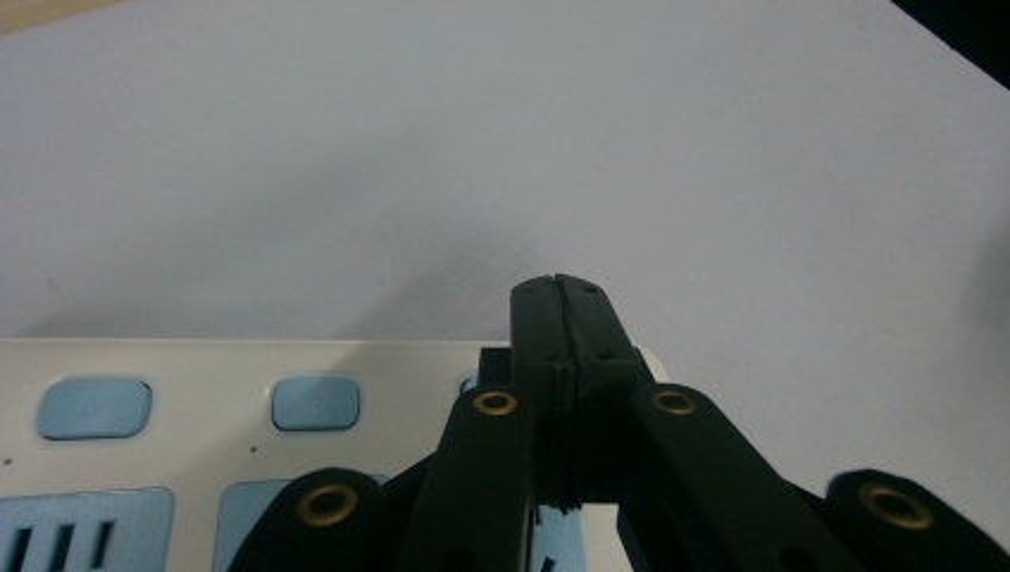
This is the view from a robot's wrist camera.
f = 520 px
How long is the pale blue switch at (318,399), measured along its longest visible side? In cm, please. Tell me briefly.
Best guess, 1.8 cm.
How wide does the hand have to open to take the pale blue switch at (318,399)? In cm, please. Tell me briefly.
Maybe 1.2 cm.
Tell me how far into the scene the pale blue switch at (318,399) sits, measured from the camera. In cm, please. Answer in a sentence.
Its depth is about 11.6 cm.
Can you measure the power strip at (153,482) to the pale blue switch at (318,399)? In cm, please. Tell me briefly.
Somewhere around 3.4 cm.
